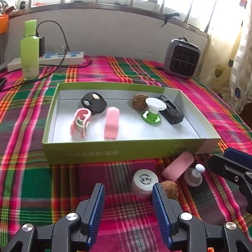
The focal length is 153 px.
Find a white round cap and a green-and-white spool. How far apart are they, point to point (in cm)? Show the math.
White round cap: pixel (144, 181), depth: about 15.3 cm
Green-and-white spool: pixel (153, 111), depth: about 23.7 cm
Offset in the image plane: about 9.5 cm
Depth offset = 23.7 - 15.3 = 8.4 cm
Distance = sqrt(offset in the image plane^2 + depth offset^2) = sqrt(9.5^2 + 8.4^2) = 12.7 cm
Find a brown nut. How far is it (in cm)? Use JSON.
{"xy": [139, 100], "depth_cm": 24.9}
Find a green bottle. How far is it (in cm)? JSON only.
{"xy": [29, 52], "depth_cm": 24.6}
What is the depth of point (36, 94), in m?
0.253
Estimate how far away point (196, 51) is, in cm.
39.2
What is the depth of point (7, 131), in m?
0.178
